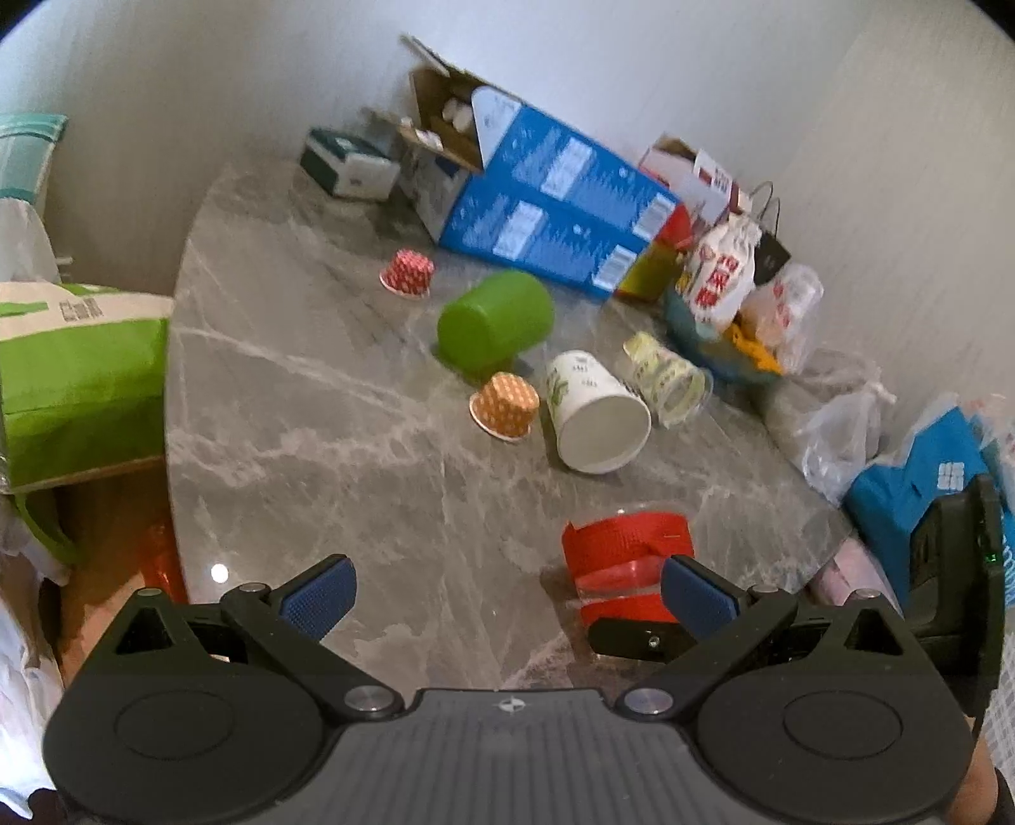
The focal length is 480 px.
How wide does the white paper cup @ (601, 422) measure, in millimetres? 90 mm.
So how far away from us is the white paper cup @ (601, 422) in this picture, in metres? 0.328 m.
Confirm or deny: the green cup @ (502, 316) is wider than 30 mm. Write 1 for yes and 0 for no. 1
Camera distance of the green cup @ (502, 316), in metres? 0.351 m.
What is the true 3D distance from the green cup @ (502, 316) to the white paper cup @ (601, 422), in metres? 0.110 m.
